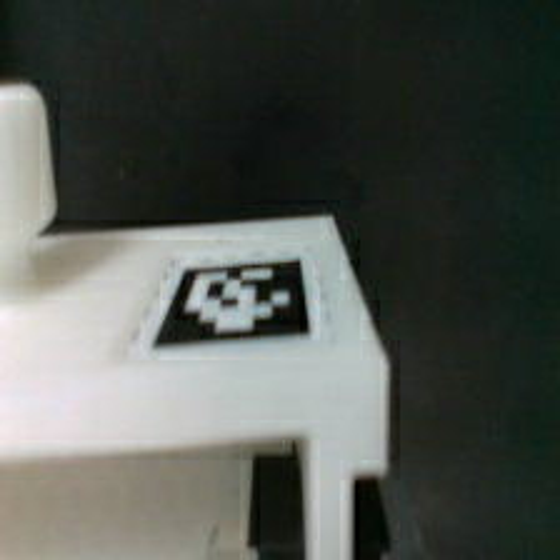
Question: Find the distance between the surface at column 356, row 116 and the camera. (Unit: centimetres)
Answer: 12.6 centimetres

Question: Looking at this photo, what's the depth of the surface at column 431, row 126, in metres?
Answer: 0.127 metres

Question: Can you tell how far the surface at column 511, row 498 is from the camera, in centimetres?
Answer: 15.0 centimetres

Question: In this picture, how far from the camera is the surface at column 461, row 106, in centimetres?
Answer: 12.5 centimetres

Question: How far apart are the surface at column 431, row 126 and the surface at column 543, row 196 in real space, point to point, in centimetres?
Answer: 4.0 centimetres

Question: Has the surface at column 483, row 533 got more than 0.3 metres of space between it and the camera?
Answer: No

